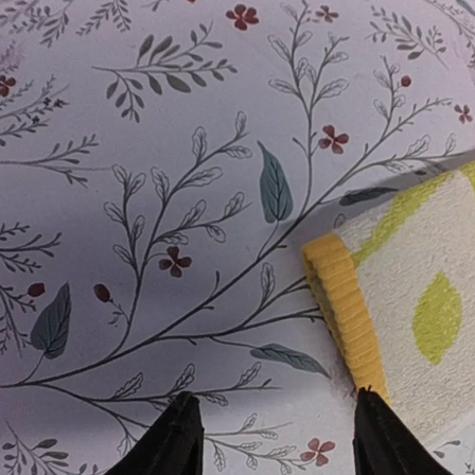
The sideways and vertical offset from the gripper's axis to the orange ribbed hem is 2 cm to the right and 2 cm up.
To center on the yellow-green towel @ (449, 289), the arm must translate right.
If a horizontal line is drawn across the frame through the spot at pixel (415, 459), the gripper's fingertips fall above it.
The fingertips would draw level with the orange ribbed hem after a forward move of 5 cm.
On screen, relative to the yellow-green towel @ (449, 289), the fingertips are lower.
